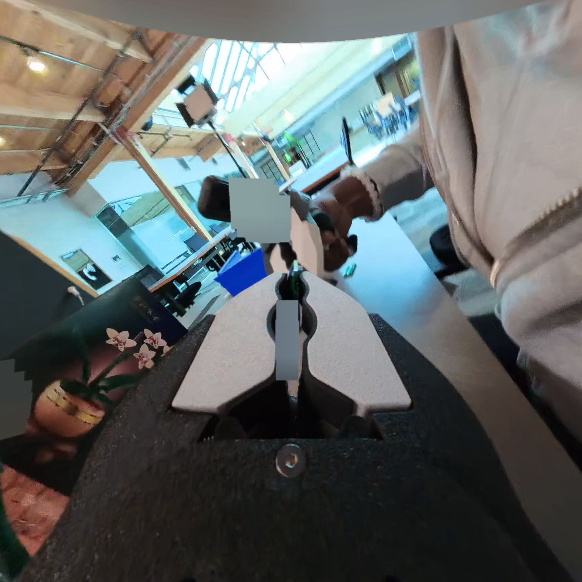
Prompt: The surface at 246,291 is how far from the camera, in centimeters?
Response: 10.9

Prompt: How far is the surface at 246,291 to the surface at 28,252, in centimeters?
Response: 51.3

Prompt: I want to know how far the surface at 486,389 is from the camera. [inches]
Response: 6.2

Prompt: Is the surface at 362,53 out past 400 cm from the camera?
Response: Yes.

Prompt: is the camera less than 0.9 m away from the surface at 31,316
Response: Yes.

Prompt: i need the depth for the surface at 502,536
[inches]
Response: 1.6

